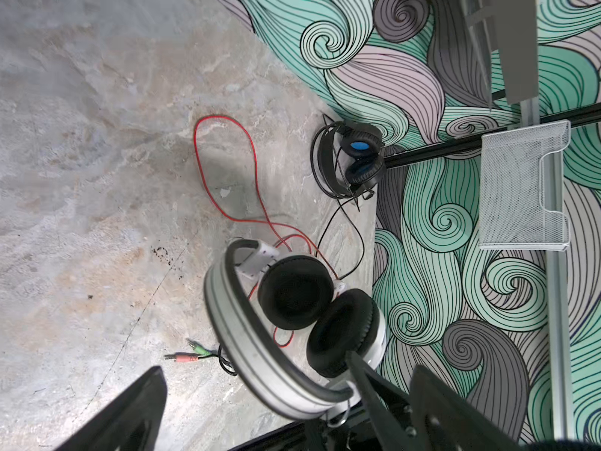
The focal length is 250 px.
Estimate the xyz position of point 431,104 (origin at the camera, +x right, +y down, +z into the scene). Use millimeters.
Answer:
(336, -292, 681)

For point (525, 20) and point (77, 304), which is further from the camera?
point (525, 20)

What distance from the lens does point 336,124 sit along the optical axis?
2.092 feet

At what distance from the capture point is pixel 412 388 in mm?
89

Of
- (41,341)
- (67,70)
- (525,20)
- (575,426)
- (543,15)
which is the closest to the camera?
(41,341)

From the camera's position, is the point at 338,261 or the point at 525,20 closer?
the point at 525,20

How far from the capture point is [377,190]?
3.129 ft

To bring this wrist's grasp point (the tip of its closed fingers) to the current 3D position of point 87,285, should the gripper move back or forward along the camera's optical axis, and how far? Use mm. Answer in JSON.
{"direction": "forward", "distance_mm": 195}

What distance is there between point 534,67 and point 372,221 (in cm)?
50.9

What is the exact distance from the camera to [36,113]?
10.42 inches

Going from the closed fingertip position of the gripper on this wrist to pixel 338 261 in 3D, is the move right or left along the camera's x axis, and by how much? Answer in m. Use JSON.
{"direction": "right", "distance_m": 0.105}

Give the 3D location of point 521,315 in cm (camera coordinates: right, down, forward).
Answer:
(52.9, 20.2, 63.1)

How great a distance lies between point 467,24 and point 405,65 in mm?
287

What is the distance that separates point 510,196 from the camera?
0.626m

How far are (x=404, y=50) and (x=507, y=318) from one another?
63.5cm

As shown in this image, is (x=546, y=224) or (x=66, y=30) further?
(x=546, y=224)

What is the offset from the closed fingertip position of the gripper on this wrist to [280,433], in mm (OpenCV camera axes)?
(-35, 338, 404)

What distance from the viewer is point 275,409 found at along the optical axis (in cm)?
15.7

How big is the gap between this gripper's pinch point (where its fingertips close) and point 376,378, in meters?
0.147

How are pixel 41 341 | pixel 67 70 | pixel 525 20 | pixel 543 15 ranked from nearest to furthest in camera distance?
pixel 41 341 → pixel 67 70 → pixel 525 20 → pixel 543 15

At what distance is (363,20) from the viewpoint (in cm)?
49.8

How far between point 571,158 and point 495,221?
0.740 feet

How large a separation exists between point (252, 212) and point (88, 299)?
0.884ft

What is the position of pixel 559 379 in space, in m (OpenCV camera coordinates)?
(0.543, 0.301, 0.553)

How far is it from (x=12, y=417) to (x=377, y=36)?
75.3 cm

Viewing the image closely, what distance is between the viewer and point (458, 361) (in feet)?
2.265

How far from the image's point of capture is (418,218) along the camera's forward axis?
83.7 cm
